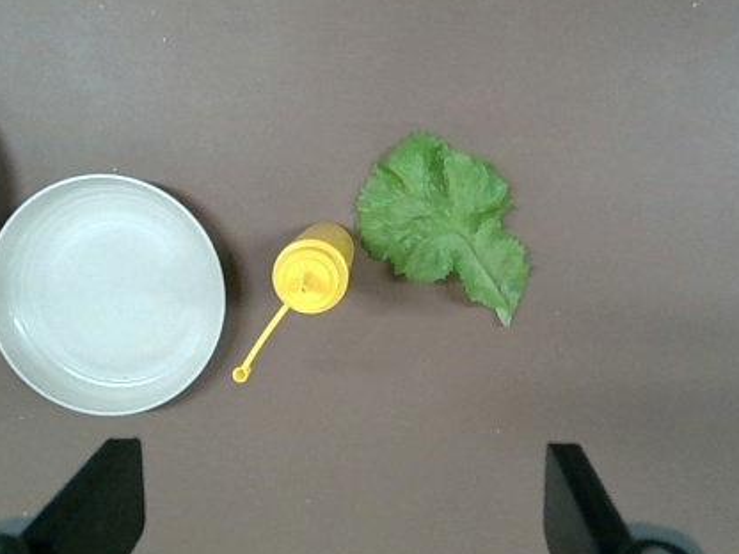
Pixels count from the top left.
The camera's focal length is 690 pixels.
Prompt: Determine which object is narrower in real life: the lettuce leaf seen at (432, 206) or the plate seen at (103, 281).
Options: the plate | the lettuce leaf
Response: the lettuce leaf

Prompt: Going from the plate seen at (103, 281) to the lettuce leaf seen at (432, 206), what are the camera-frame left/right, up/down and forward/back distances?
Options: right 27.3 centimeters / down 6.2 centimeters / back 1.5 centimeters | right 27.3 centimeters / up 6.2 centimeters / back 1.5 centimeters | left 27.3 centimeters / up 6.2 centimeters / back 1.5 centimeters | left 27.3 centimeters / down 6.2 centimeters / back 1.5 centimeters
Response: right 27.3 centimeters / up 6.2 centimeters / back 1.5 centimeters

